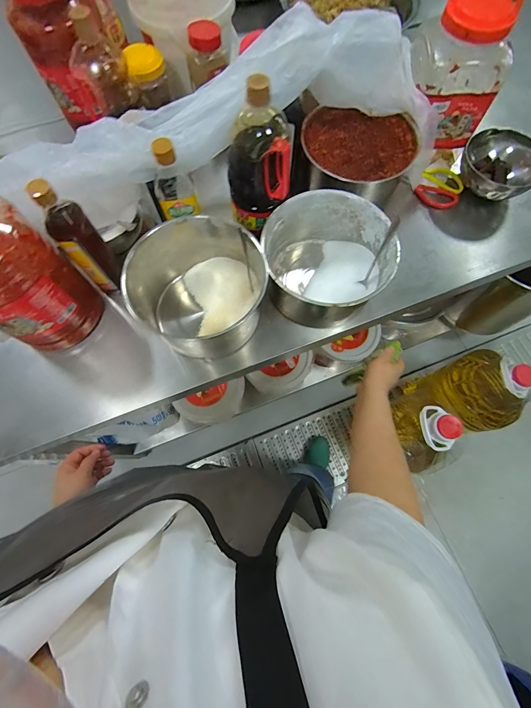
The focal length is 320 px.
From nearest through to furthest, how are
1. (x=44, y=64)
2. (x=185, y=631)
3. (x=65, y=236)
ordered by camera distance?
(x=185, y=631) < (x=65, y=236) < (x=44, y=64)

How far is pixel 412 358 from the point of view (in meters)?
1.391

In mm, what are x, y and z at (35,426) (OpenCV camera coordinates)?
(-424, 133, 580)

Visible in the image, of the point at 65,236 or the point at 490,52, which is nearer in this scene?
the point at 65,236

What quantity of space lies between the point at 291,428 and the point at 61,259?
1049 millimetres

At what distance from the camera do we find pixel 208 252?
0.655 metres

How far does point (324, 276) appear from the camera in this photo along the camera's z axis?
659mm

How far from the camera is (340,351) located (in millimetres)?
1034

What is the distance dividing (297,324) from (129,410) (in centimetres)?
35.9

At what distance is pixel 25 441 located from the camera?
56.7 centimetres

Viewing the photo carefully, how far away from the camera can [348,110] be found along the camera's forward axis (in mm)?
663

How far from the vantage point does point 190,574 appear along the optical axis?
17.6cm

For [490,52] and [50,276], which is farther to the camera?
[490,52]

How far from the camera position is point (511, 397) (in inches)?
36.23

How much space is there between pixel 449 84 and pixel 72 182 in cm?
69.7

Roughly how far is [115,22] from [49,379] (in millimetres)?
858

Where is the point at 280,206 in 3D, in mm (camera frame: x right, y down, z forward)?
(28, -269, 574)

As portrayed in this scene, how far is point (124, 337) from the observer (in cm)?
63.4

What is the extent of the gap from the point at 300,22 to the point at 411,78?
271 millimetres

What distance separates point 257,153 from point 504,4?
49.7 cm

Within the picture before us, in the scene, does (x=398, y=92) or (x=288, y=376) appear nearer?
(x=398, y=92)

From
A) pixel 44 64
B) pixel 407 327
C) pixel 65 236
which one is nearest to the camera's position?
pixel 65 236

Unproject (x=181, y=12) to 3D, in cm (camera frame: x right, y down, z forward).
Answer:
(-16.6, -67.6, 62.4)
